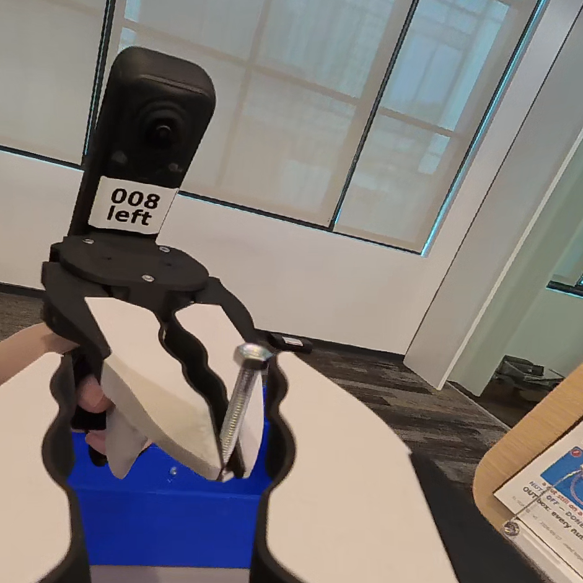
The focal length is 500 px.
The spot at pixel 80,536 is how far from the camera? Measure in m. 0.07 meters
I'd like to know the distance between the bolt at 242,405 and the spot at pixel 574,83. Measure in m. 3.72 meters
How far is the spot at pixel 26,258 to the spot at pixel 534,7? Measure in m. 3.14 meters
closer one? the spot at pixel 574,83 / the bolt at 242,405 The bolt at 242,405
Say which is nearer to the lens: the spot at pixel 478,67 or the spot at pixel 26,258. The spot at pixel 26,258
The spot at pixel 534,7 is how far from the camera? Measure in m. 3.50 meters
